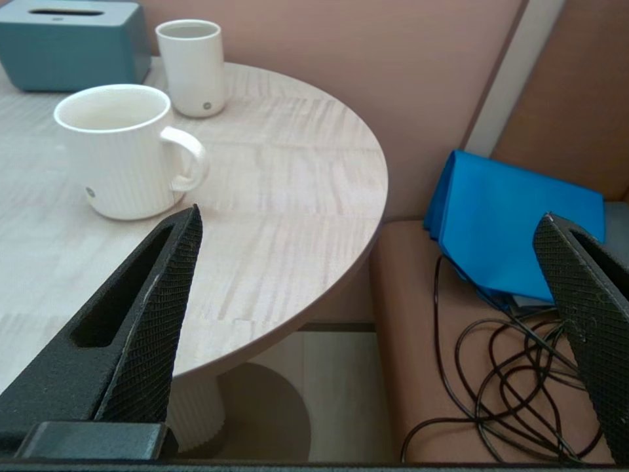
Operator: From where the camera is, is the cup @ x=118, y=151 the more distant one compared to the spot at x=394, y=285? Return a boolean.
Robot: False
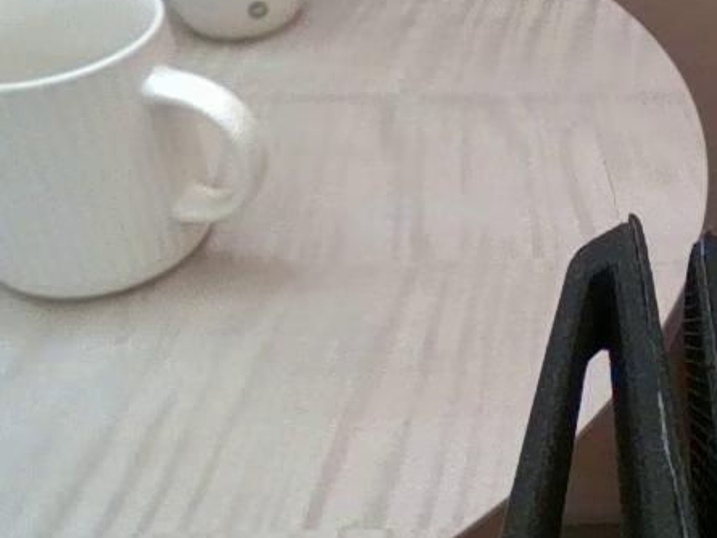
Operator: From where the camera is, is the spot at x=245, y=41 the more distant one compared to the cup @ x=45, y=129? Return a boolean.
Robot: True
